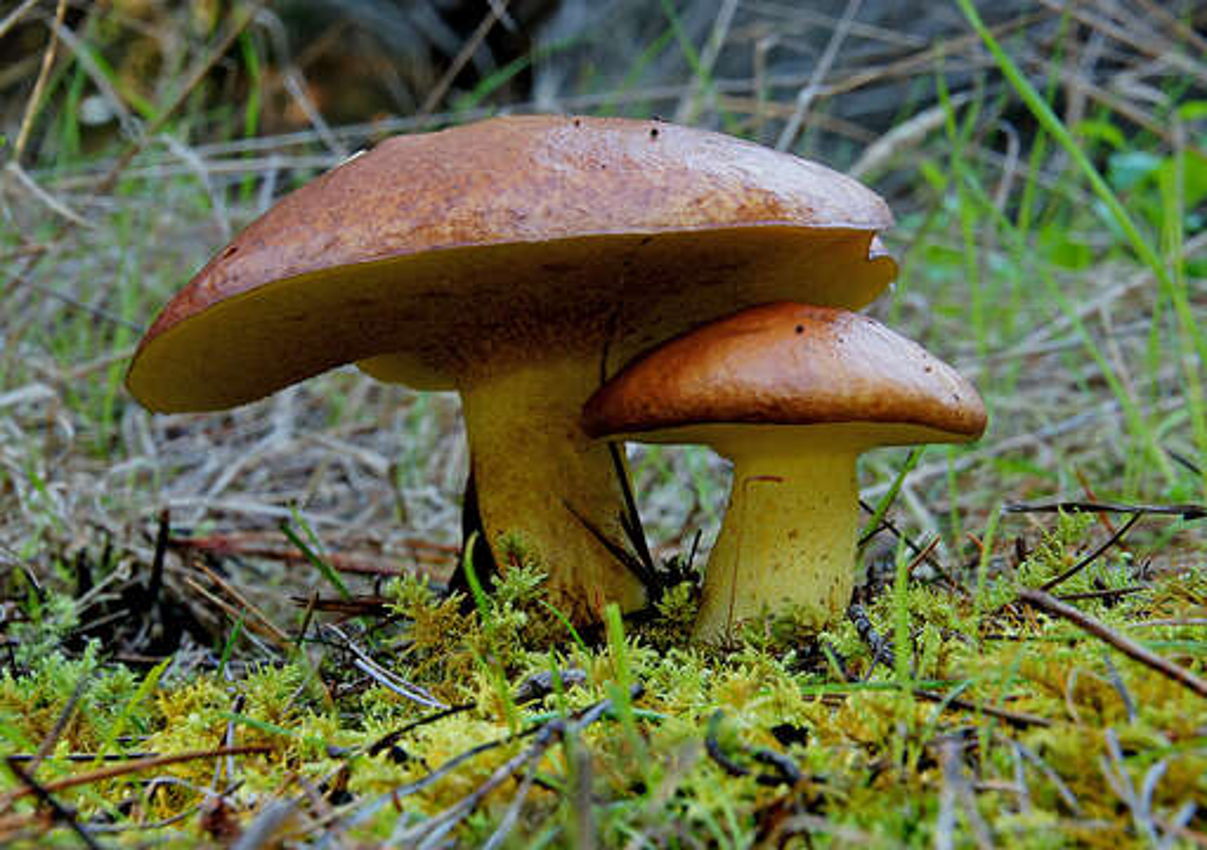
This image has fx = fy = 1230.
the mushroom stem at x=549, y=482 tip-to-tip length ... 4.6 centimeters.
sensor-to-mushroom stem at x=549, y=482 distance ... 21.2 centimeters.
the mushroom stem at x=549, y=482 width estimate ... 2.4 centimeters.
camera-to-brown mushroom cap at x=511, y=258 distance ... 17.8 centimeters.
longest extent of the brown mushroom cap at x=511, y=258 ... 10.6 centimeters.
